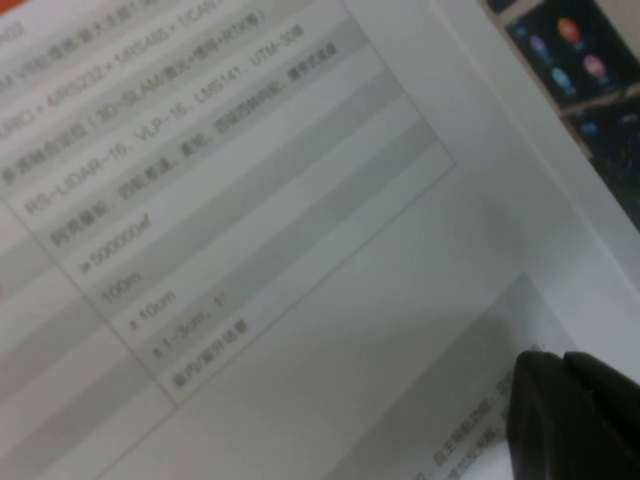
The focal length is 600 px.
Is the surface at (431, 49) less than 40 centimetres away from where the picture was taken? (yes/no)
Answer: Yes.
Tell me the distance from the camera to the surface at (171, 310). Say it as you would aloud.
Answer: Twelve centimetres.
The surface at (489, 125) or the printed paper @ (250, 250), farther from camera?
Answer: The surface at (489, 125).
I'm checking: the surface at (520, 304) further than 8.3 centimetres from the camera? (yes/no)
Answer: Yes.
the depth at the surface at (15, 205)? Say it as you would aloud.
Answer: Eleven centimetres.
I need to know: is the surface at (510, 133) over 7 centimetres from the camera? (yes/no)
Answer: Yes.
